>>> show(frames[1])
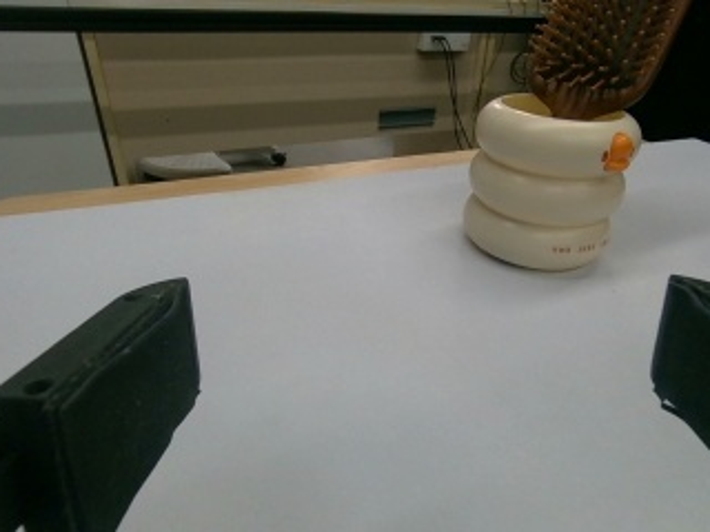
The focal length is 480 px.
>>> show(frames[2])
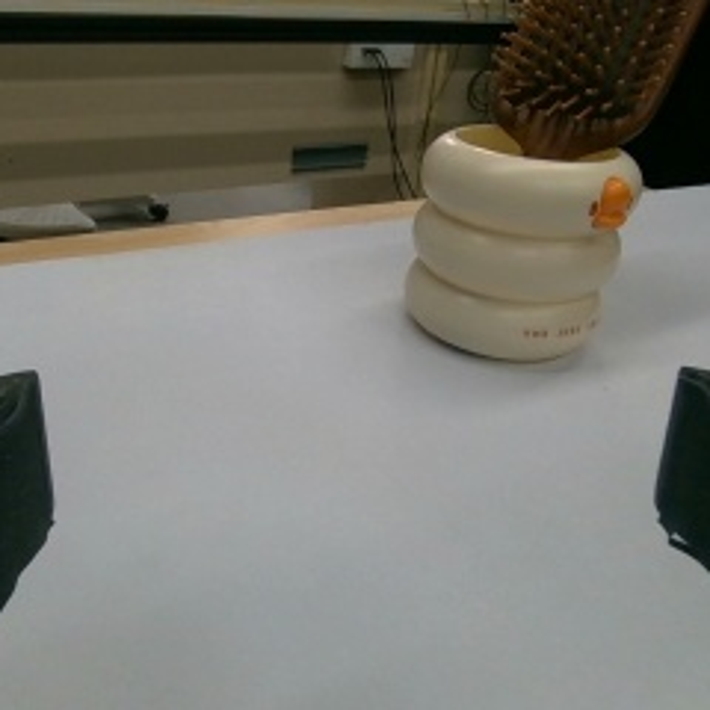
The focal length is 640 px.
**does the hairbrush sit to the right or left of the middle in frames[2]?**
right

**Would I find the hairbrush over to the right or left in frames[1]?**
right

